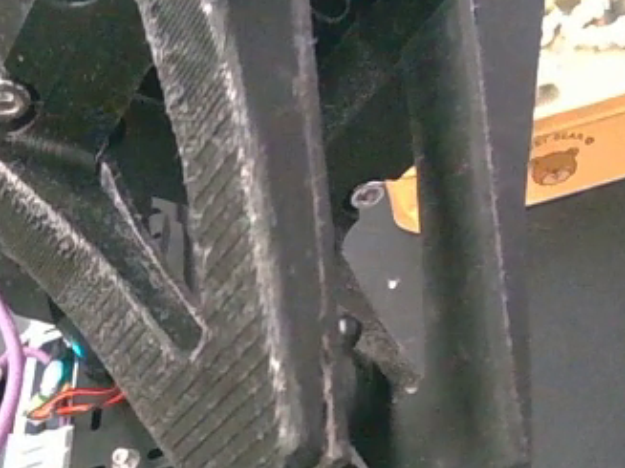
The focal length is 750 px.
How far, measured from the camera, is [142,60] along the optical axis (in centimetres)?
9.2

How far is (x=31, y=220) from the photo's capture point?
0.296 feet

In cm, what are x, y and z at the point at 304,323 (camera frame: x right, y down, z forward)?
(-0.1, 0.8, 6.4)

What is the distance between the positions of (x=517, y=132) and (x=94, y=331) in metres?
0.056

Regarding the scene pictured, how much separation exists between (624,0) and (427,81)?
486 mm

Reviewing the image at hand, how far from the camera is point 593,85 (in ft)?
1.627

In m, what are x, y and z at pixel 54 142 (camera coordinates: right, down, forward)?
(-0.034, -0.012, 0.098)

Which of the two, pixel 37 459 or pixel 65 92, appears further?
pixel 37 459

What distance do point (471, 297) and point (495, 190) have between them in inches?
0.49

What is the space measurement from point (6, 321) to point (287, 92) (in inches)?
14.36

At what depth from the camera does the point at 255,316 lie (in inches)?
2.54

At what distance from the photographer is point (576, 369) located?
35.3cm

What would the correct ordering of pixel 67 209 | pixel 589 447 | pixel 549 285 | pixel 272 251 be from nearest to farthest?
1. pixel 272 251
2. pixel 67 209
3. pixel 589 447
4. pixel 549 285

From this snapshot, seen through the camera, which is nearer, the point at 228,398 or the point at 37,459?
the point at 228,398

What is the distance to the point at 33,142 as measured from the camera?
0.318 feet

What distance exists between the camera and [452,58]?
0.095 metres

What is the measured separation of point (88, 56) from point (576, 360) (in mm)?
316

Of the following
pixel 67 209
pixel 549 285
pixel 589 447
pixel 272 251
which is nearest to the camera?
pixel 272 251

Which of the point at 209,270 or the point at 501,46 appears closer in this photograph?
the point at 209,270

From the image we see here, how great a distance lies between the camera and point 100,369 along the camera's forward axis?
414mm

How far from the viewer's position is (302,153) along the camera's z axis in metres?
0.068

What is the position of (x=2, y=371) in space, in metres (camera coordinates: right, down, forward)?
(-0.202, 0.090, 0.470)

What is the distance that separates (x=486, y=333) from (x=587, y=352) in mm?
305
